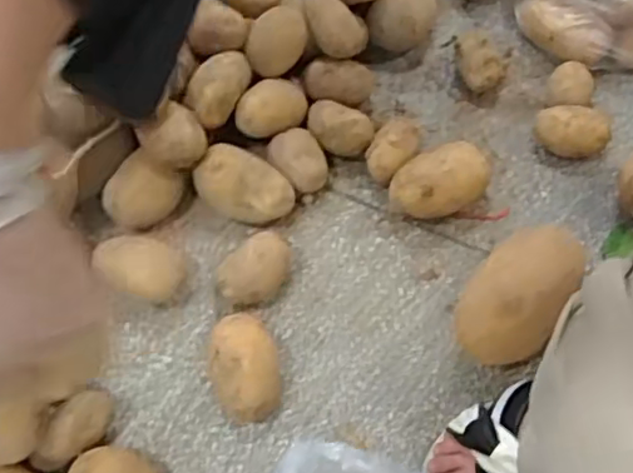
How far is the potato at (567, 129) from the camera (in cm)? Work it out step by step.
Endpoints: (533, 132), (611, 132)
Actual size ~ 9.0 cm
Size in pixels = 611 - 533 = 78 px
Focal length ~ 730 px
Depth = focal length * actual size / size in pixels = 730 * 9.0 / 78 = 84.2 cm
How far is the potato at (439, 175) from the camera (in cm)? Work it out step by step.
Endpoints: (388, 199), (491, 166)
Actual size ~ 11.9 cm
Size in pixels = sqrt((491 - 388)**2 + (199 - 166)**2) = 108 px
Depth = focal length * actual size / size in pixels = 730 * 11.9 / 108 = 80.4 cm
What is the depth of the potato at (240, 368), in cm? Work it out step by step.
Endpoints: (238, 312), (253, 423)
Actual size ~ 10.8 cm
Size in pixels = sqrt((253 - 238)**2 + (423 - 312)**2) = 112 px
Depth = focal length * actual size / size in pixels = 730 * 10.8 / 112 = 70.4 cm
